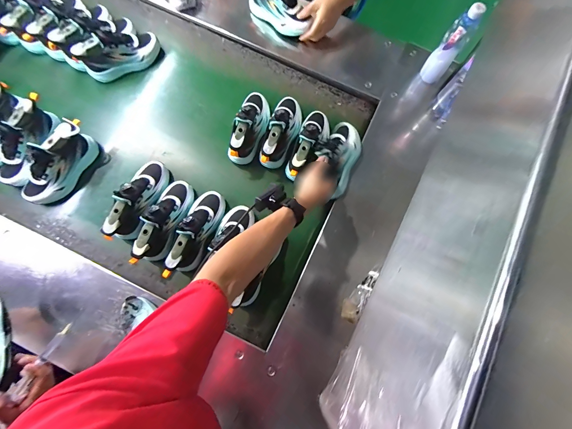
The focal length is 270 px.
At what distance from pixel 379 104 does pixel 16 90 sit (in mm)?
1137

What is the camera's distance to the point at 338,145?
0.724 m

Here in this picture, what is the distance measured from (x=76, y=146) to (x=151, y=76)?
0.328m

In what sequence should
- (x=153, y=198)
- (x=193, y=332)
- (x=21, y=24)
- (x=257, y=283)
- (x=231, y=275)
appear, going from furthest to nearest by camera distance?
(x=21, y=24)
(x=153, y=198)
(x=257, y=283)
(x=231, y=275)
(x=193, y=332)

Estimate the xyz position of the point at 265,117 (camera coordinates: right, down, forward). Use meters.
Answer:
(-0.060, -0.291, 0.802)

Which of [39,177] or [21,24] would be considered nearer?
[39,177]

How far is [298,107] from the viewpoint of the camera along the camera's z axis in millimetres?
813

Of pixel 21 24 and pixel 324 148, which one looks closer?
pixel 324 148

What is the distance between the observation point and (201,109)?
2.704 ft

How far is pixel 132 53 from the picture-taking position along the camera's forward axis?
810mm

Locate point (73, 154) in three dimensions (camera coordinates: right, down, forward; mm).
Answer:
(-577, -163, 725)

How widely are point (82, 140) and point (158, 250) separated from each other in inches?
14.92

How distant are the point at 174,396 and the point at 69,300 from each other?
63.9 centimetres

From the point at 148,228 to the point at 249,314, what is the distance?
33.3 cm

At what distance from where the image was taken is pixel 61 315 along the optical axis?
0.673 metres

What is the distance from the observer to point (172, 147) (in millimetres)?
801

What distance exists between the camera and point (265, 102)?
82.2cm

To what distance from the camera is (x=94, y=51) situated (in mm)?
776

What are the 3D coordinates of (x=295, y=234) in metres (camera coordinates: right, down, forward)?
(0.028, 0.057, 0.752)

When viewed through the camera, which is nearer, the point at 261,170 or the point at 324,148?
the point at 324,148

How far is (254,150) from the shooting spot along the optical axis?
798 millimetres

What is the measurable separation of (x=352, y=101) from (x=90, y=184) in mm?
826

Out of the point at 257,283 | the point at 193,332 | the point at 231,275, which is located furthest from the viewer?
the point at 257,283
